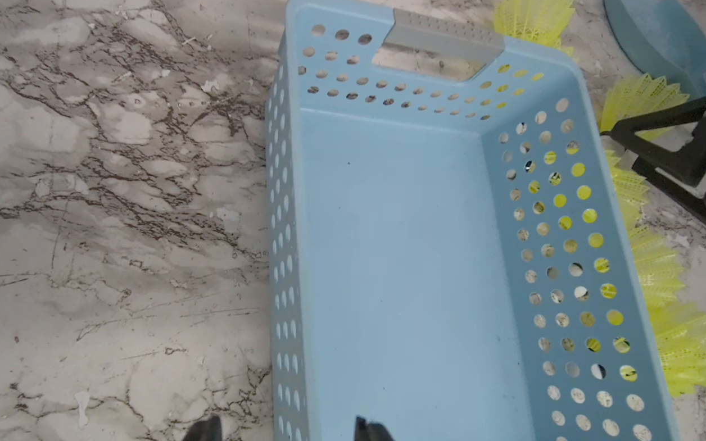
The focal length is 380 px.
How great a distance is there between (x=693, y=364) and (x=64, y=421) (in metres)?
0.401

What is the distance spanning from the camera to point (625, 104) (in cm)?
38.4

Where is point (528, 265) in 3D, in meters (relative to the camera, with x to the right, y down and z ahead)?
(0.121, 0.030, 0.298)

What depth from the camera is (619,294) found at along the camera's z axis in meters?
0.250

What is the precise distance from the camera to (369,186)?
279 millimetres

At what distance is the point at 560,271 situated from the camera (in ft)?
0.914

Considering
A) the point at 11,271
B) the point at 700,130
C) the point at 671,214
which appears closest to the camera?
the point at 11,271

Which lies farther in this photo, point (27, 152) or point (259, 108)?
point (259, 108)

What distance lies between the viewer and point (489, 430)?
27.3 cm

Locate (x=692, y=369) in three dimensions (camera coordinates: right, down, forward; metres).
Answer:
(0.230, 0.097, 0.311)

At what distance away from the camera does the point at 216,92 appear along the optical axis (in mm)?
245

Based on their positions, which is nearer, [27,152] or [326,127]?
[27,152]

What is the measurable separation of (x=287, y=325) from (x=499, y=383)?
17.7cm

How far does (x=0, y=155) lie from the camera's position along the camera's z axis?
17.6cm

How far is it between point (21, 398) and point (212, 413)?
0.308ft

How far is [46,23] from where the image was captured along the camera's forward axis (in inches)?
8.01

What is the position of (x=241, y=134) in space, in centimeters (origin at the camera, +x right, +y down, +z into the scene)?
(-7.5, -5.4, 24.5)

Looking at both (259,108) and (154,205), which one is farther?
(259,108)

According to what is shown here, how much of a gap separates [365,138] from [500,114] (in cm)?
10.6

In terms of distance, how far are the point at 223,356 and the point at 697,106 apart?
0.359m

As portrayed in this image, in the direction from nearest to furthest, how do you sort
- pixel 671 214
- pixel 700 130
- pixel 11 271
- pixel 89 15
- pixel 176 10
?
pixel 11 271 < pixel 89 15 < pixel 176 10 < pixel 700 130 < pixel 671 214

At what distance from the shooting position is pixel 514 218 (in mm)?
309

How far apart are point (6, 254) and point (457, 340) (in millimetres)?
279
